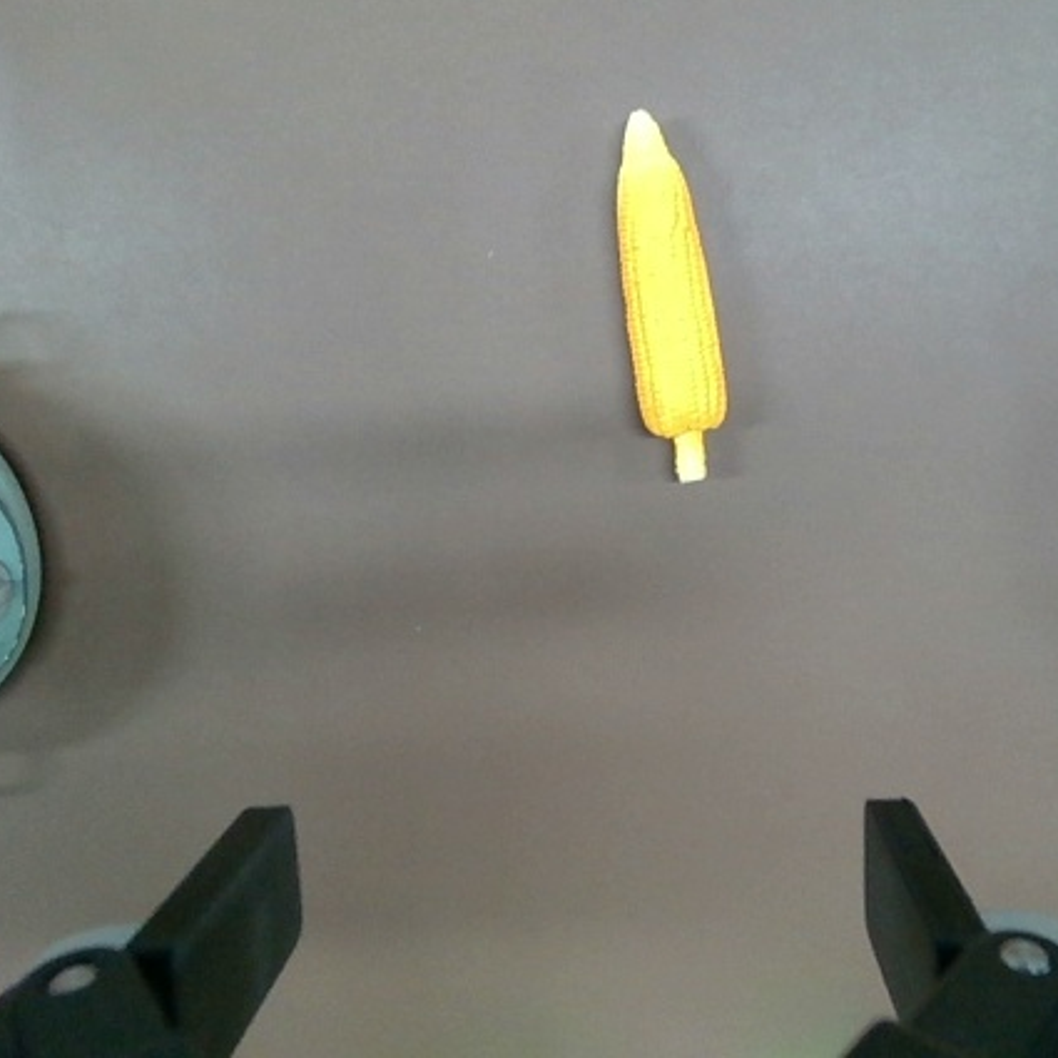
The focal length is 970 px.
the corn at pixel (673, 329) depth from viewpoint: 52.8 cm
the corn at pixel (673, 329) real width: 4.5 cm
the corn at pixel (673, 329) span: 20.8 cm
